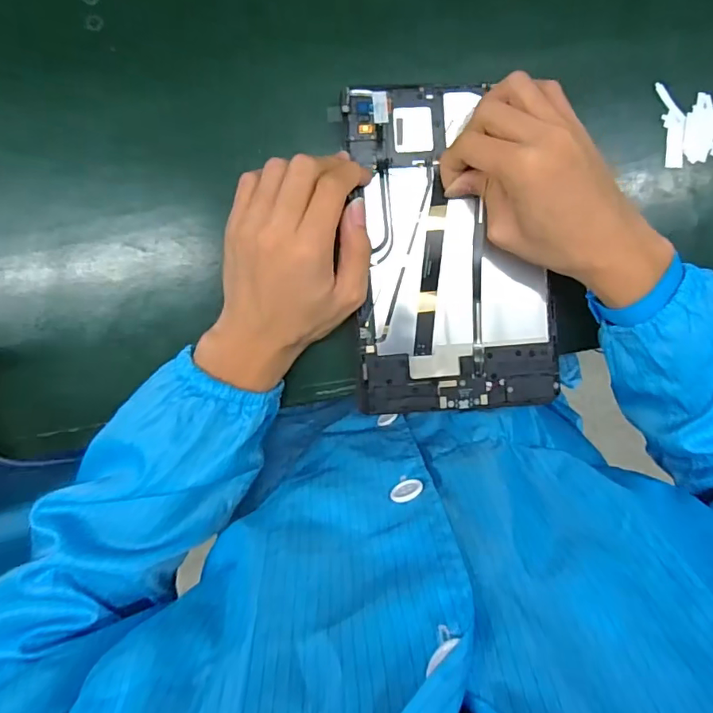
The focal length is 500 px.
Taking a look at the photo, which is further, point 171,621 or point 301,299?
point 301,299

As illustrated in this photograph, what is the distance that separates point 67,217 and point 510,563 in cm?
39.1

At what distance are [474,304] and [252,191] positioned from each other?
0.582 ft

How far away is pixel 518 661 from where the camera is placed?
19.9 cm

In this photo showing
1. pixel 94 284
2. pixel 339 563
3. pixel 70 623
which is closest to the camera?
pixel 339 563

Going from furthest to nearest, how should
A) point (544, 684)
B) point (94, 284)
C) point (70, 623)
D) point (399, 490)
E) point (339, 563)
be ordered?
point (94, 284) → point (70, 623) → point (399, 490) → point (339, 563) → point (544, 684)

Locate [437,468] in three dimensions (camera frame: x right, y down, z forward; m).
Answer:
(0.054, 0.070, 0.325)

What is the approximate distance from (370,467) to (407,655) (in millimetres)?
139

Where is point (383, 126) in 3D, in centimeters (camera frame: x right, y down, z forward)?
(2.0, -17.0, 34.8)

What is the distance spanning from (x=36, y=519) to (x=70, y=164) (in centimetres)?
24.8

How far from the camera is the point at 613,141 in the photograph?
36.2cm

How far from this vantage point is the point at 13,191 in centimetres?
39.7

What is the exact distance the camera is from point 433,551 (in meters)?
0.252

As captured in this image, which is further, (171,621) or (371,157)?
(371,157)

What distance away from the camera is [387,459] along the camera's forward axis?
35.3cm

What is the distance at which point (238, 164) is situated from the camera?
379 millimetres

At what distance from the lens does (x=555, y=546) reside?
0.252 meters

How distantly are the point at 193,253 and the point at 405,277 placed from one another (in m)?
0.167

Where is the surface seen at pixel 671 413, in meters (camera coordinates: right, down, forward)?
(0.230, 0.042, 0.343)

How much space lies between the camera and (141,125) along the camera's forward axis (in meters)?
0.376

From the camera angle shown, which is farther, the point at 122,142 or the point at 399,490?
the point at 122,142

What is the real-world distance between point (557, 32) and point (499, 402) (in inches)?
11.94

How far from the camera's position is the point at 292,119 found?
37.8cm
